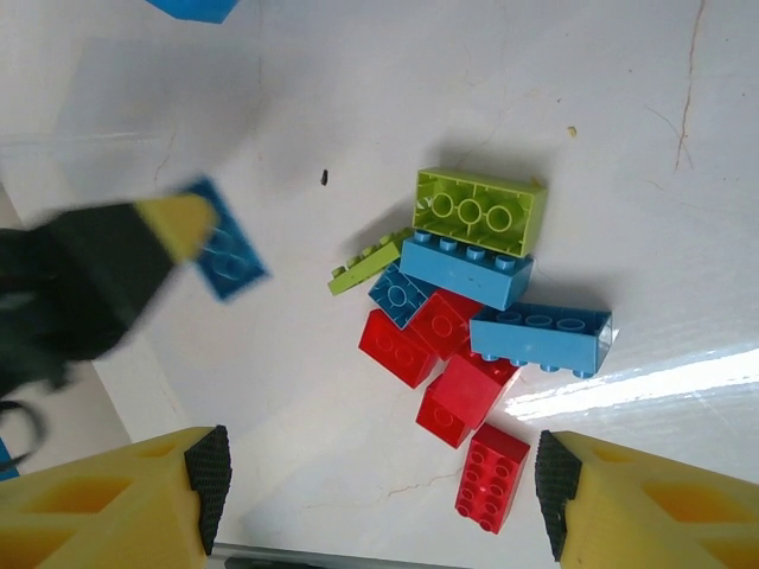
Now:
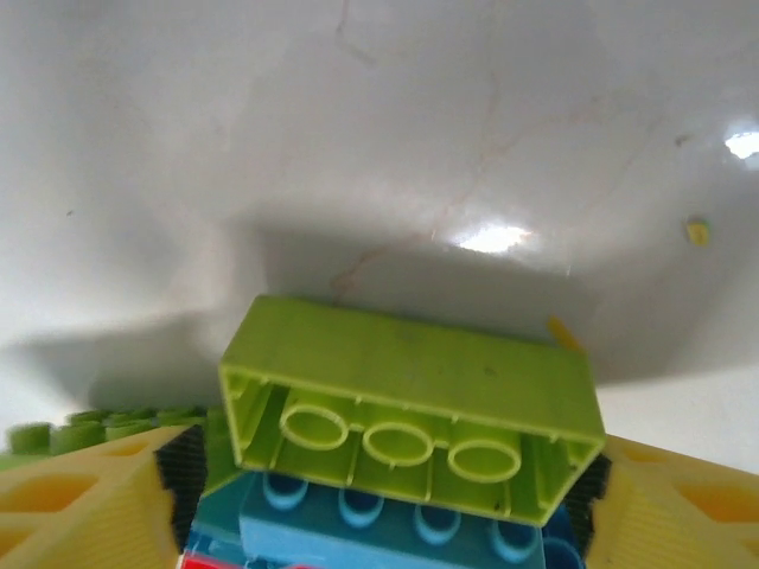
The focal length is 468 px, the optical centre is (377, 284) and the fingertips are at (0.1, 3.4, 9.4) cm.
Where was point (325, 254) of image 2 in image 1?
[454, 153]
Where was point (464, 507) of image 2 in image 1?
[490, 247]
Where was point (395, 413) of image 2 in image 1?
[466, 192]
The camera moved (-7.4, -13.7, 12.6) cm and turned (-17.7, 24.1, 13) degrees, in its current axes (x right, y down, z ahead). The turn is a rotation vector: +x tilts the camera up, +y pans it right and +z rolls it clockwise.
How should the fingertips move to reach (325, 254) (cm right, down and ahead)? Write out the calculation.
Same point in image 1: (454, 153)
Lens distortion: small
Corrected for the turn = (454, 153) rotated by (17.7, -24.1, -13) degrees = (192, -26)
Parallax in y = -26 − 254 = -280 px
Pixels from centre = -26 − 284 = -310 px
Depth = (focal length × move down − pixels from centre × move ahead) ÷ parallax = (468 × (-13.7) − (-310) × 12.6) ÷ (-280) = (-6411.6 − (-3906)) ÷ (-280) = -2505.6 ÷ (-280) = 8.9 cm
Right of the camera = (x − centre x) × depth ÷ focal length = (325 − 377) × 8.9 ÷ 468 = -1.0 cm
Down from the camera = (y − centre y) × depth ÷ focal length = (254 − 284) × 8.9 ÷ 468 = -0.6 cm
From the fingertips = (right, down, depth) − fingertips = (-1.0, -0.6, 8.9) − (0.1, 3.4, 9.4) = (-1.1, -4.0, -0.5) cm
Would the fingertips close on that exact spot? no
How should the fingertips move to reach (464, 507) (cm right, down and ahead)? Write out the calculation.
Same point in image 1: (490, 247)
Lens distortion: small
Corrected for the turn = (490, 247) rotated by (17.7, -24.1, -13) degrees = (261, 89)
Parallax in y = 89 − 507 = -418 px
Pixels from centre = 89 − 284 = -195 px
Depth = (focal length × move down − pixels from centre × move ahead) ÷ parallax = (468 × (-13.7) − (-195) × 12.6) ÷ (-418) = (-6411.6 − (-2457)) ÷ (-418) = -3954.6 ÷ (-418) = 9.5 cm
Right of the camera = (x − centre x) × depth ÷ focal length = (464 − 377) × 9.5 ÷ 468 = 1.8 cm
Down from the camera = (y − centre y) × depth ÷ focal length = (507 − 284) × 9.5 ÷ 468 = 4.5 cm
From the fingertips = (right, down, depth) − fingertips = (1.8, 4.5, 9.5) − (0.1, 3.4, 9.4) = (1.7, 1.1, 0.1) cm
Would the fingertips close on that exact spot? maybe
